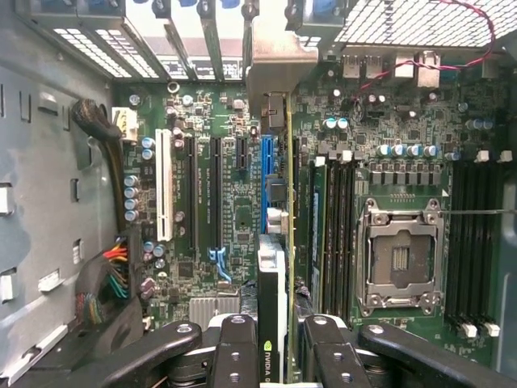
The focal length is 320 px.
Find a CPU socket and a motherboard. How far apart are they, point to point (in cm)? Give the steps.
CPU socket: pixel (399, 242), depth ≈ 27.0 cm
Motherboard: pixel (381, 153), depth ≈ 26.0 cm
Gap in the image plane ≈ 7.6 cm
Depth gap = 27.0 − 26.0 = 1.0 cm
Straight-line distance = √(gap in the image plane² + depth gap²) = √(7.6² + 1.0²) = 7.7 cm
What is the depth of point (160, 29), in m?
0.16
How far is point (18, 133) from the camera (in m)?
0.15
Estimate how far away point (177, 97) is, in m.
0.25
